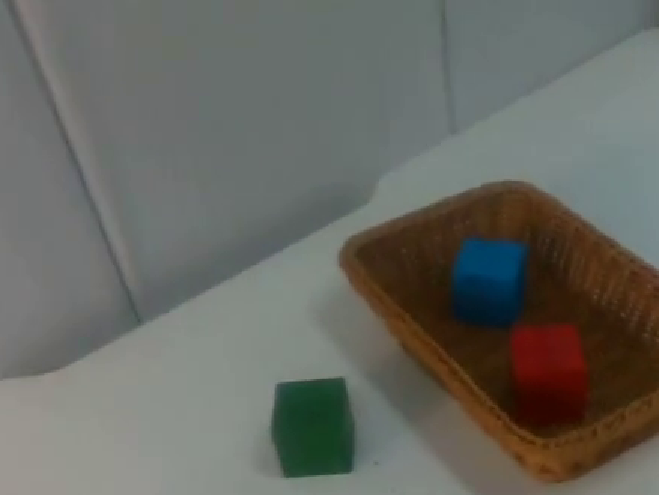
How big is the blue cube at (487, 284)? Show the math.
Actual size ≈ 6.7 cm
Endpoints: (485, 325), (491, 241)
Size in pixels = √((491 − 485)² + (325 − 241)²) = 84 px
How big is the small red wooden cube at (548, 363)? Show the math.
Actual size ≈ 7.1 cm
Endpoints: (548, 325), (548, 425)
Size in pixels = 425 − 325 = 100 px
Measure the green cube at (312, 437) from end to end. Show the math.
Actual size ≈ 6.5 cm
Endpoints: (308, 381), (315, 474)
Size in pixels = √((315 − 308)² + (474 − 381)²) = 93 px
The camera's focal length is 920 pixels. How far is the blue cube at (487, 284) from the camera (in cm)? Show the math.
Distance from the camera = focal length × actual size ÷ size in pixels = 920 × 6.7 ÷ 84 = 73.4 cm
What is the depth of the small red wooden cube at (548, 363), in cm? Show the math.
Distance from the camera = focal length × actual size ÷ size in pixels = 920 × 7.1 ÷ 100 = 65.3 cm
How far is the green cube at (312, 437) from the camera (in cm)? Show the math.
Distance from the camera = focal length × actual size ÷ size in pixels = 920 × 6.5 ÷ 93 = 64.3 cm
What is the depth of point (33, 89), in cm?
66.2
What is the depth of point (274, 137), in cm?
83.7
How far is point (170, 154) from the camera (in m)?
0.767
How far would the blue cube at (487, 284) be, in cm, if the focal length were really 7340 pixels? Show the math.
Distance from the camera = focal length × actual size ÷ size in pixels = 7340 × 6.7 ÷ 84 = 585.5 cm
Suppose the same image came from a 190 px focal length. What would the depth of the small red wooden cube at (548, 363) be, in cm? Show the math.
Distance from the camera = focal length × actual size ÷ size in pixels = 190 × 7.1 ÷ 100 = 13.5 cm
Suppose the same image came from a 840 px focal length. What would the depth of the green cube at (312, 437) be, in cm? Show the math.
Distance from the camera = focal length × actual size ÷ size in pixels = 840 × 6.5 ÷ 93 = 58.7 cm
